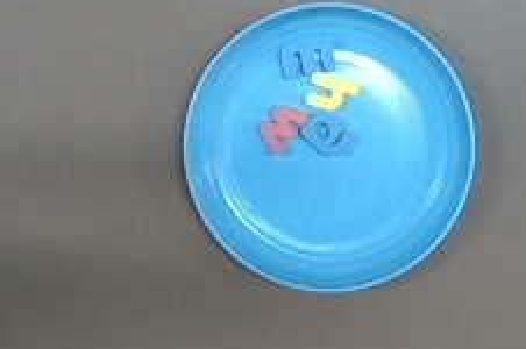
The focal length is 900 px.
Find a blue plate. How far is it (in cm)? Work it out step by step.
Location: (394, 212)
Opposite edges: (182, 147), (475, 147)
Size in the image = 475 - 182 = 293 px
Physical size ≈ 19.9 cm
Depth = focal length * physical size / size in the image = 900 * 19.9 / 293 = 61.1 cm
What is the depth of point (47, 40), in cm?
62.9
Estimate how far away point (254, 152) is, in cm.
62.9
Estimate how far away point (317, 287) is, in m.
0.620
